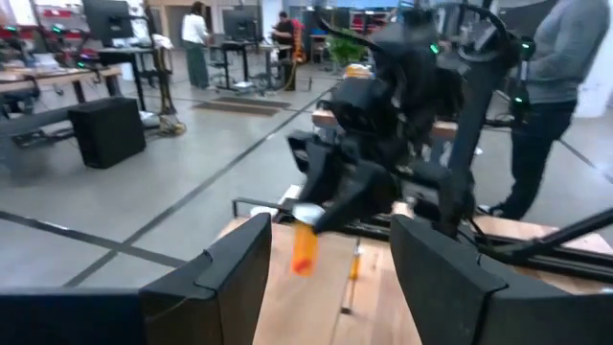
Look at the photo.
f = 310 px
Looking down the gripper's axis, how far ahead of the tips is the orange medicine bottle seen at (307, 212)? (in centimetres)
Around 14.0 centimetres forward.
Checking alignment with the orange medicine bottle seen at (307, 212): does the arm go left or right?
The answer is left.
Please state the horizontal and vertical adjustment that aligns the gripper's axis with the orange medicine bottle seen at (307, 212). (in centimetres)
Move the gripper 1.1 centimetres left and 6.4 centimetres down.
